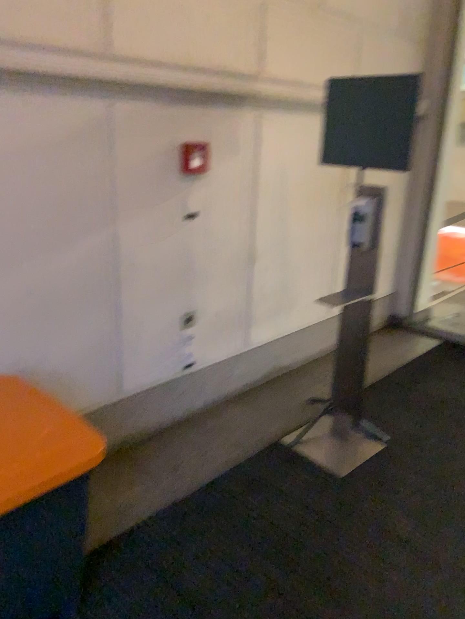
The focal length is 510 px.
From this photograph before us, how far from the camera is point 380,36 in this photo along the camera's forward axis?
340 centimetres

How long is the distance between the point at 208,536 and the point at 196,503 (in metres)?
0.21

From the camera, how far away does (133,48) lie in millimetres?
2105

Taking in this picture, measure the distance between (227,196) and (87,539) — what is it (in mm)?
1749

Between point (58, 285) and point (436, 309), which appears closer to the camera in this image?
point (58, 285)

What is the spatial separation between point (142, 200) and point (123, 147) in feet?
0.83

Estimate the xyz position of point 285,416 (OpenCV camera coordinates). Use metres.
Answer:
(0.31, 0.66, 2.98)

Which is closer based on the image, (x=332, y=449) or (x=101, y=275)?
(x=101, y=275)

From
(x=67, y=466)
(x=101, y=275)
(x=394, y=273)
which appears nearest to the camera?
(x=67, y=466)

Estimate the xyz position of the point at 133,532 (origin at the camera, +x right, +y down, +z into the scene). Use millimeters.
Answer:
(-398, 928, 2080)

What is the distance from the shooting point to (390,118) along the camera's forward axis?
89.1 inches

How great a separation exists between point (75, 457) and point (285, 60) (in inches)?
92.0

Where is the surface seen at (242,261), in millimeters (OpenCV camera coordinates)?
(61, -238, 2947)

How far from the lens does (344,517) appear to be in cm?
223

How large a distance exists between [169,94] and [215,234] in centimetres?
75

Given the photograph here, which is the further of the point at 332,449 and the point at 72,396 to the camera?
the point at 332,449

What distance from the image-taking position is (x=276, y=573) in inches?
75.8

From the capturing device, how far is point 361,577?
75.4 inches

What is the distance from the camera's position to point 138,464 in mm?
2498

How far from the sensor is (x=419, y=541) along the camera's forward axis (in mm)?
2100

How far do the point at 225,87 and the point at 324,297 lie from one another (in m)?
1.78

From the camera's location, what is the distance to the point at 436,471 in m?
2.56

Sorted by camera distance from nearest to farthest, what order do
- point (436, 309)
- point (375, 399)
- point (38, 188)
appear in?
1. point (38, 188)
2. point (375, 399)
3. point (436, 309)
